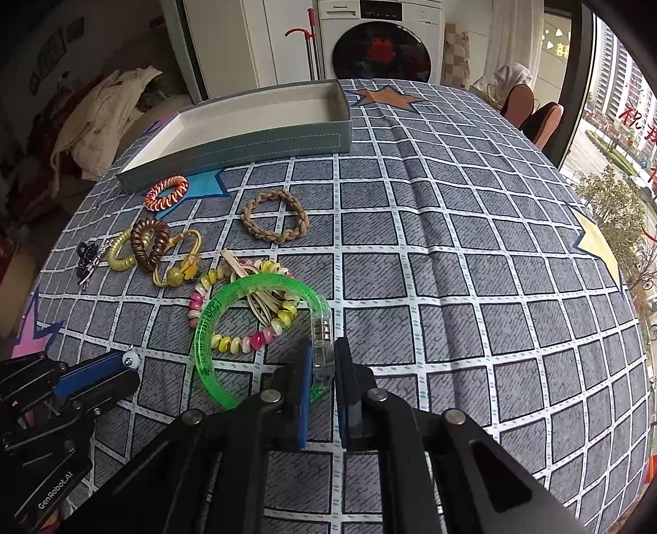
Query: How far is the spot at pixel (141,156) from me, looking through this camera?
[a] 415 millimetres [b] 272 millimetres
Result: [b] 272 millimetres
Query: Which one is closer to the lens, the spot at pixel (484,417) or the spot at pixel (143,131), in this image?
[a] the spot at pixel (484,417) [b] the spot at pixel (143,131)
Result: [a] the spot at pixel (484,417)
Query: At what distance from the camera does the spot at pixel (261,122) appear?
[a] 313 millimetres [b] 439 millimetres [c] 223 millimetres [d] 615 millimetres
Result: [a] 313 millimetres
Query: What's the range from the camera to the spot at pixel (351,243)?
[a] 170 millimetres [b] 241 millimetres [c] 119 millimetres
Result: [a] 170 millimetres
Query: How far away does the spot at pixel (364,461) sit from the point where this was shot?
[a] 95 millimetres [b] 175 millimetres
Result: [a] 95 millimetres
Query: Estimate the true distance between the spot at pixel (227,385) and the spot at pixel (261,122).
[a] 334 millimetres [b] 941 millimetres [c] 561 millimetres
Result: [a] 334 millimetres
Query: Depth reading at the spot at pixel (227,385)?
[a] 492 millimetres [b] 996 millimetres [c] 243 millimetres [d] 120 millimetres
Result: [d] 120 millimetres
